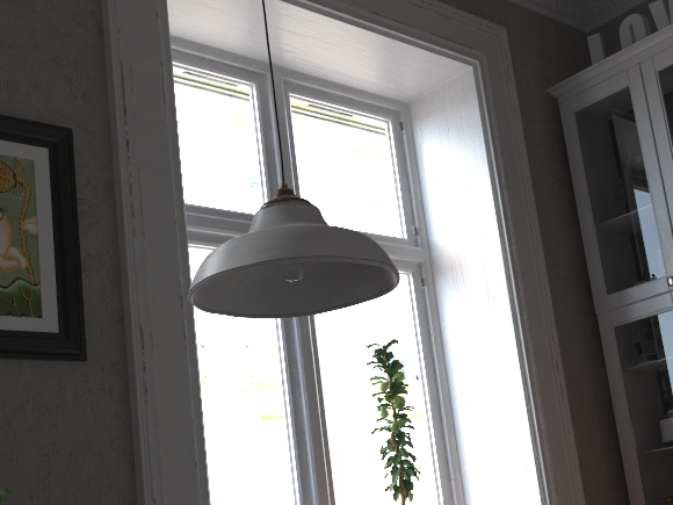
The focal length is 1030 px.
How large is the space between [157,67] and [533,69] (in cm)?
187

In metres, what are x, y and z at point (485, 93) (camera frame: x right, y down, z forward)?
(0.57, -0.61, 3.97)

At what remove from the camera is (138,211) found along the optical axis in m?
2.79

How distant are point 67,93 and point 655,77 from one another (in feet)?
7.21

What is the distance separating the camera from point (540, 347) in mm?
3719

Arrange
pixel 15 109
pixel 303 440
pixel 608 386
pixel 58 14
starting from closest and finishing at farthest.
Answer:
pixel 15 109
pixel 58 14
pixel 303 440
pixel 608 386

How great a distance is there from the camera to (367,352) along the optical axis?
8635mm

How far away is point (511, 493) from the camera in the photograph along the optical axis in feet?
11.9

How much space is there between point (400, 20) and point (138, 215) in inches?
56.3

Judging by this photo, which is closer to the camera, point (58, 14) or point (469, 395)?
point (58, 14)

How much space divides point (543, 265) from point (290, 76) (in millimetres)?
1181

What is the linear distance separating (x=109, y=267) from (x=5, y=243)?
0.90ft

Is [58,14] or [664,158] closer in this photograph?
[58,14]

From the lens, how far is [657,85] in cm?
385

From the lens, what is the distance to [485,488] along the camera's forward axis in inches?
146

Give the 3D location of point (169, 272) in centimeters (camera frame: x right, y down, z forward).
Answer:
(-44, 5, 279)

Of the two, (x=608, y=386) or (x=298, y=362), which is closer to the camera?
(x=298, y=362)

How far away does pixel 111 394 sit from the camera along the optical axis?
8.56ft

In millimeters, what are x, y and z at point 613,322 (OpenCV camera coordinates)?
(1065, 266, 3883)

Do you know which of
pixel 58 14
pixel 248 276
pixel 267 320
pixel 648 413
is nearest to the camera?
pixel 248 276

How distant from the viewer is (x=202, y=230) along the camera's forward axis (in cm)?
341

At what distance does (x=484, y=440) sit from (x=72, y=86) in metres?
1.92

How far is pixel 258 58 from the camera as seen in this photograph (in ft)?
12.4
